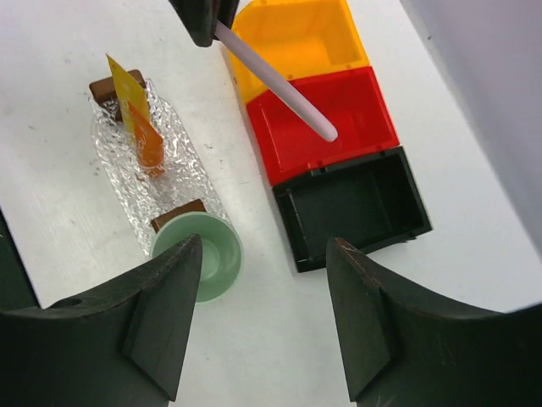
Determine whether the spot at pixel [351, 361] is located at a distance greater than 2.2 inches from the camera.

yes

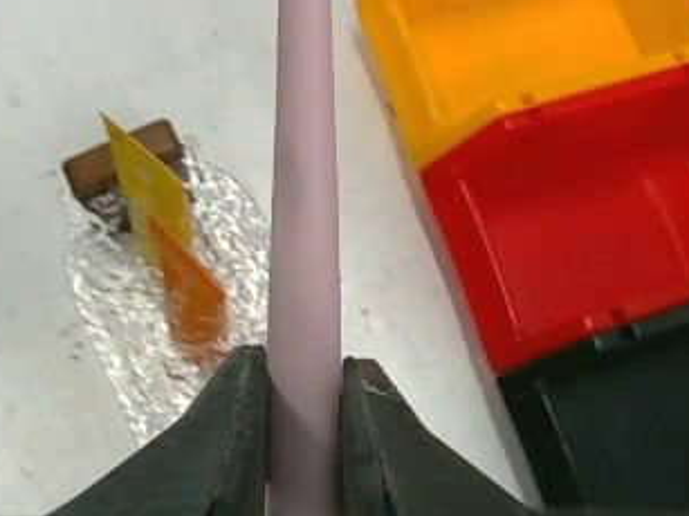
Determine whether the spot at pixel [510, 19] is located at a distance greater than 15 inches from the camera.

yes

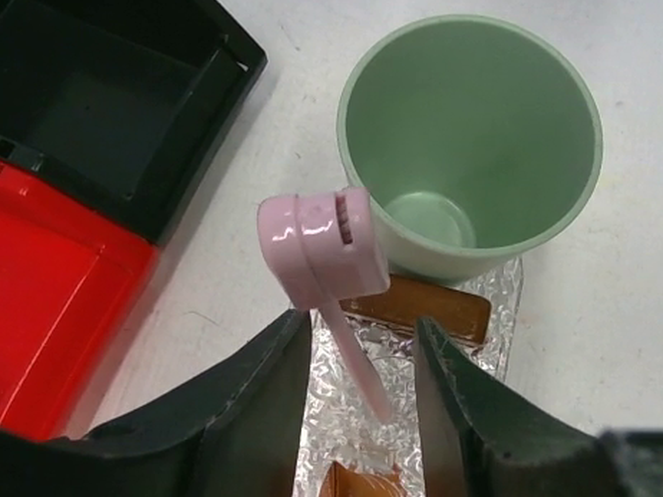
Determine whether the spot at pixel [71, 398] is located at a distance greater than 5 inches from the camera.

yes

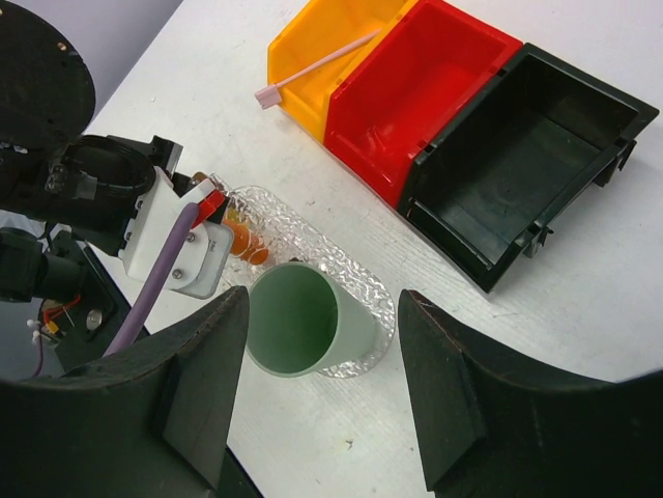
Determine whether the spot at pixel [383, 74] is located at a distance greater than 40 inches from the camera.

no

